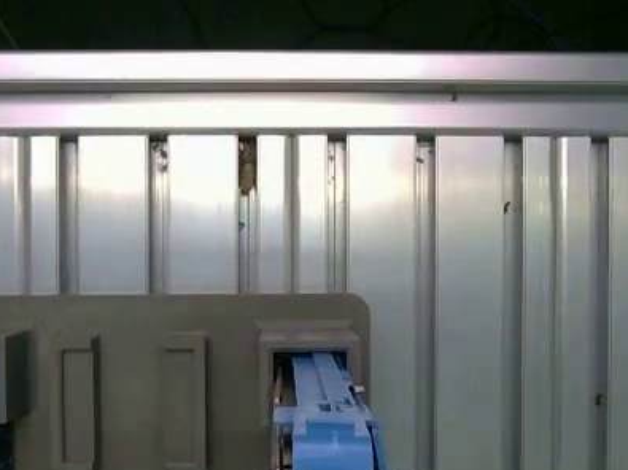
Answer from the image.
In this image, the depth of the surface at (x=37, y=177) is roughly 27.7 cm.
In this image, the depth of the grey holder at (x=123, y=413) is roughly 26.7 cm.
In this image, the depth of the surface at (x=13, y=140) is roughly 27.7 cm.
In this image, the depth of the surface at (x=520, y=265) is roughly 28.9 cm.
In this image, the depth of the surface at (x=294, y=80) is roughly 28.4 cm.
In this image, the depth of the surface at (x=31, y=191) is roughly 27.8 cm.
